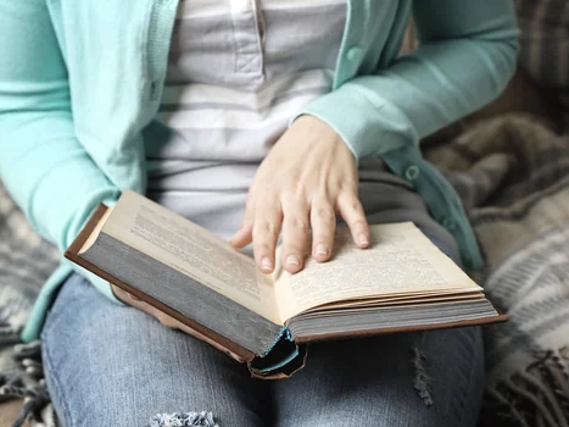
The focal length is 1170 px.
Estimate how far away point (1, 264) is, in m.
1.01
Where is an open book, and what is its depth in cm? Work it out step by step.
Position in the image: (280, 294)
Edge pixels: (65, 254), (503, 316)
Span in pixels = √((503 − 65)² + (316 − 254)²) = 442 px
Real span ≈ 26.0 cm
Depth = focal length × real span / span in pixels = 1170 × 26.0 / 442 = 68.8 cm
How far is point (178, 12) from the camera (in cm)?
80.6
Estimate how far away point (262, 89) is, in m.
0.84
